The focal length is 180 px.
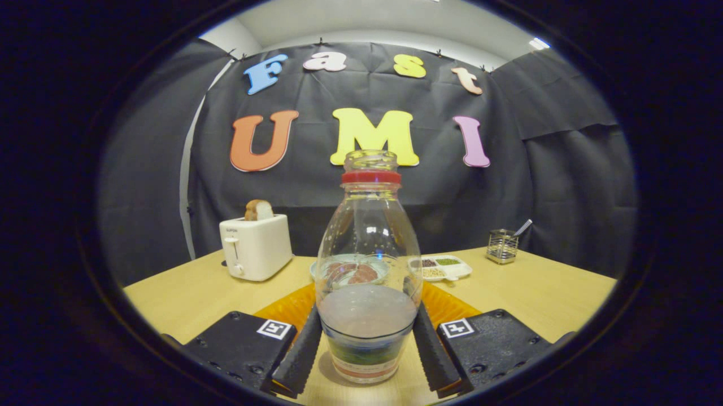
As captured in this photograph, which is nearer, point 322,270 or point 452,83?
point 322,270

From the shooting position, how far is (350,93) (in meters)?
0.662

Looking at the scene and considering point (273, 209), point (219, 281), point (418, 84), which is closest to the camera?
point (219, 281)

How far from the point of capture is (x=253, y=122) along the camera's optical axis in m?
0.604

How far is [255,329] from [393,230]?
87 millimetres

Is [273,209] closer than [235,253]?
No

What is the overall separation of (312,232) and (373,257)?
589 mm

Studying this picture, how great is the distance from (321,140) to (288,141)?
0.133 m

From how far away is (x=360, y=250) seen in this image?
3.11 inches

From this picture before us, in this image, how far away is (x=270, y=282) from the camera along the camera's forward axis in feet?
1.204

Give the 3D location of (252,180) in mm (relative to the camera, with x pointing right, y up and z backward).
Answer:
(-440, 133, -609)

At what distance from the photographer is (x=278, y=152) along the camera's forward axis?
62.1cm

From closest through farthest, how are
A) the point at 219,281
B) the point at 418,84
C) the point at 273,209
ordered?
the point at 219,281 < the point at 273,209 < the point at 418,84

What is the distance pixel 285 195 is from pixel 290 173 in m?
0.096

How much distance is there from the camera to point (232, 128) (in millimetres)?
588

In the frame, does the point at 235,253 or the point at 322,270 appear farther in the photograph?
the point at 235,253

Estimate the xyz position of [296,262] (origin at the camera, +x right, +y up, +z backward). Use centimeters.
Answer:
(-21.6, -18.4, -51.8)

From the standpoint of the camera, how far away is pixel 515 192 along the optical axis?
0.728 metres

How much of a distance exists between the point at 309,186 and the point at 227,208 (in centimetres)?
37.4

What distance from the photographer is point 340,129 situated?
2.134 ft

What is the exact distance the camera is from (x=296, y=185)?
626 mm

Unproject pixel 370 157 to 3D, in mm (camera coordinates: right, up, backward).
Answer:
(2, 30, -89)

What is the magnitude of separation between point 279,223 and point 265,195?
21.1 cm
